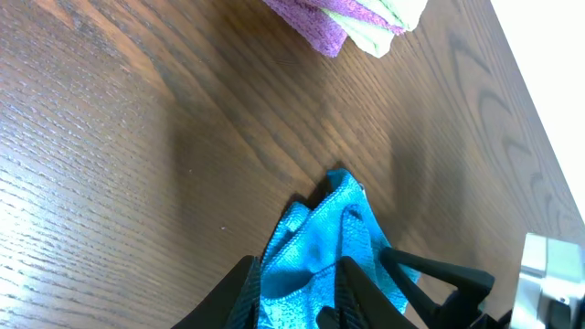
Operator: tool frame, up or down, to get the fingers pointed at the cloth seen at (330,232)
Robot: down
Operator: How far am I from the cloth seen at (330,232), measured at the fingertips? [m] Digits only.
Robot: 0.163
